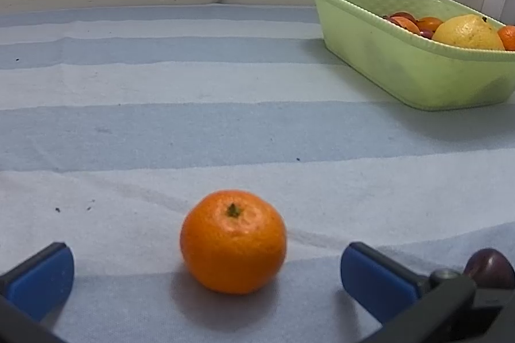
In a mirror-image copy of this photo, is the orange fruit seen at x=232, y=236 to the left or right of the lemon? Right.
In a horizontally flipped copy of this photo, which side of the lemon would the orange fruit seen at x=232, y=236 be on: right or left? Right.
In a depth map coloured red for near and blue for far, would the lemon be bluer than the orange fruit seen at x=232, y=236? Yes.
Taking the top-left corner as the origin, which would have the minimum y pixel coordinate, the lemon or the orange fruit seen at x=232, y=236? The lemon.
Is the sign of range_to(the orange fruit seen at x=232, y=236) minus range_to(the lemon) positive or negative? Negative.
